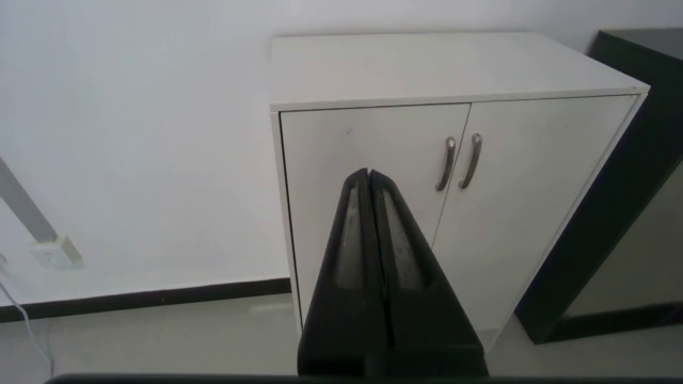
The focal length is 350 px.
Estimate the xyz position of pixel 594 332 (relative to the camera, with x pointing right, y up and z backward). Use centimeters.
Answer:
(75.5, -40.0, -102.4)

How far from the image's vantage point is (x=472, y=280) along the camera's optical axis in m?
0.703

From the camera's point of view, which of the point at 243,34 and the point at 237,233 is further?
the point at 237,233

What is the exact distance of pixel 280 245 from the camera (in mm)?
938

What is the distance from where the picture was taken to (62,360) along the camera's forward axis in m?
0.929

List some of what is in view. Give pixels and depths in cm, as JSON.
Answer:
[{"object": "white cabinet", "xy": [534, 149], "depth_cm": 50.6}]

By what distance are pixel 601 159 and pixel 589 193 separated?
0.237 m

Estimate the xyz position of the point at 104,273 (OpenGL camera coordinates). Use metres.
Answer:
(-0.625, -0.203, -0.923)

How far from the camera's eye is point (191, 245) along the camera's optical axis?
2.961 ft

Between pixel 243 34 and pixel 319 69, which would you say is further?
pixel 243 34

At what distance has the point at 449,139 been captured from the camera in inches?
18.23

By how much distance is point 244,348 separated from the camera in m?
0.960

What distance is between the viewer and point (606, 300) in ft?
2.843

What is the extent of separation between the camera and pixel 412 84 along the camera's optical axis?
444 millimetres

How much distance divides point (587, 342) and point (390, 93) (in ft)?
3.474

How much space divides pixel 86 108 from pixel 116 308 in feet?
2.070

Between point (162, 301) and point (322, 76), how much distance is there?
0.874 m
